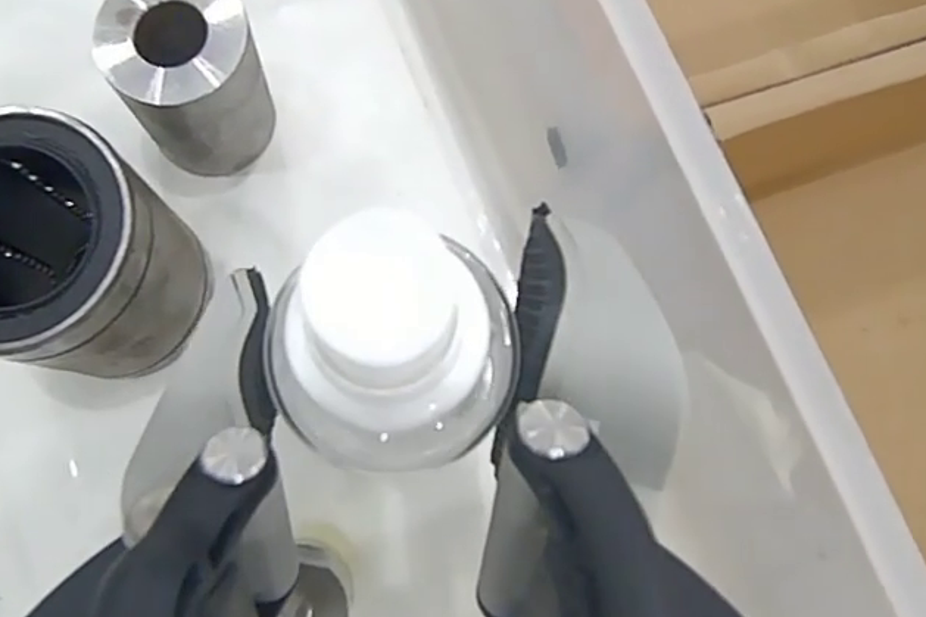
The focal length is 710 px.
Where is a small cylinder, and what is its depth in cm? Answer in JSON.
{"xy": [177, 52], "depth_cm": 17.5}
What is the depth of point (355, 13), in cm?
22.8
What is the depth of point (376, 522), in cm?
19.5
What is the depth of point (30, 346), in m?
0.135
